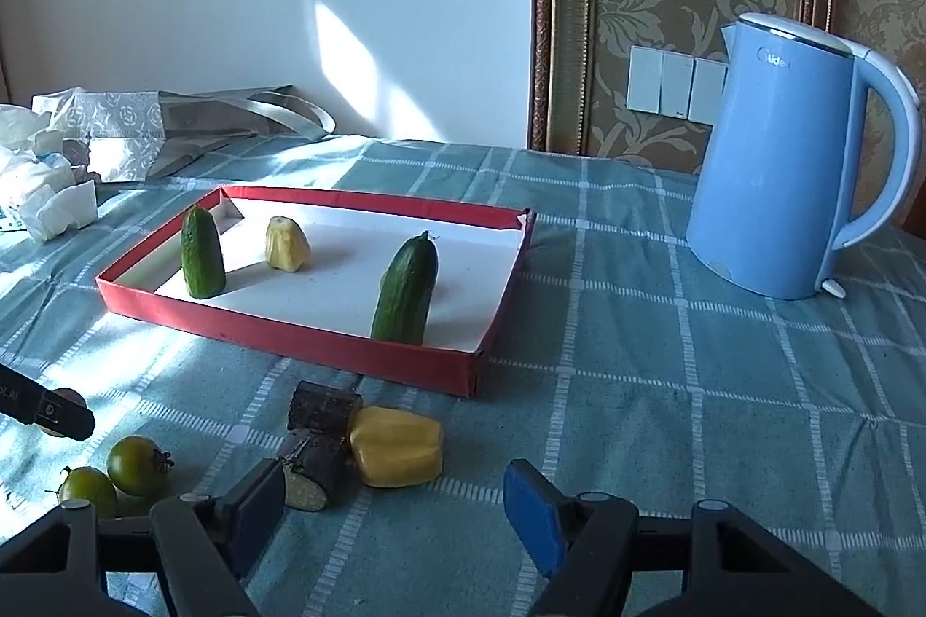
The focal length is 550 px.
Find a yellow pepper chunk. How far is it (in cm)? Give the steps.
Position in the image: (393, 444)
Opposite edges: (350, 447), (441, 447)
Apparent size = 441 - 350 = 91 px
Physical size ≈ 4.7 cm
Distance = focal length · physical size / apparent size = 550 · 4.7 / 91 = 28.4 cm
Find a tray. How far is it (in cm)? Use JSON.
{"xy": [491, 250], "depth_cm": 44.9}
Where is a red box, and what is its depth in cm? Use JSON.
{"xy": [438, 368], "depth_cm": 31.6}
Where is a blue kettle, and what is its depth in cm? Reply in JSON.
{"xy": [770, 223], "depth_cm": 36.7}
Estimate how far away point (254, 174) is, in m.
0.62
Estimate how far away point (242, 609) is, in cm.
6.1
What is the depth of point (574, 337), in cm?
36.5
